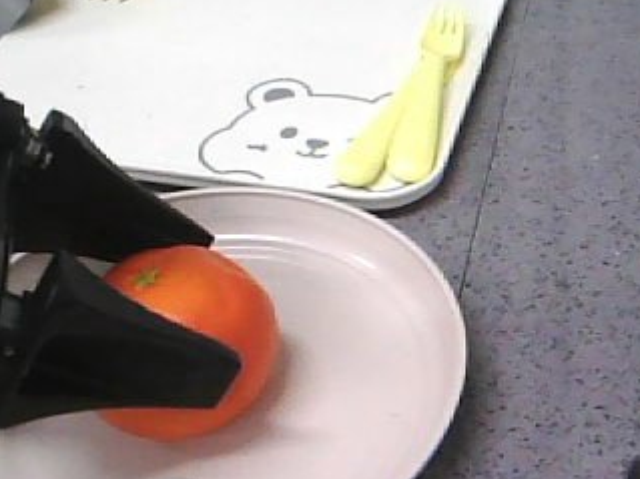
Tell me how far into the scene the point at (392, 273) sits, measured from the camera. Answer: 39.5 cm
Please report the distance between the lens and the point at (518, 431). Answer: 34.6 cm
Is the point at (263, 447) further away from the camera than the point at (23, 97)? Return a boolean. Answer: False
The point at (49, 457) — depth? Answer: 35.8 cm
I want to know how far the point at (25, 209) is from the camera. Answer: 35.0 cm
Taking 27 cm as the threshold, is the point at (125, 43) beyond it from the camera? Return a boolean. Answer: True
Distance from the point at (392, 273) to the point at (25, 209)? Answer: 13.9 cm
The point at (23, 97) and the point at (263, 447): distance? Answer: 29.6 cm
